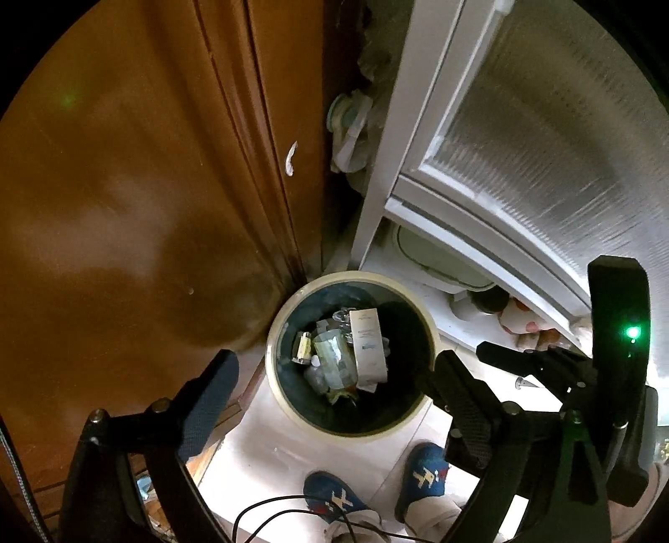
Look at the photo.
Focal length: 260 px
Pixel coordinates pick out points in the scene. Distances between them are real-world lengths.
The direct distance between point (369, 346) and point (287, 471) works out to 0.37 m.
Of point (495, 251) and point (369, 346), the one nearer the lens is point (495, 251).
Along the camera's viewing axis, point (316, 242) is 0.33 m out.
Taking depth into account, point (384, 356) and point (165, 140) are 0.46 m apart.
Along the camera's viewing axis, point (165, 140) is 0.06 m out.
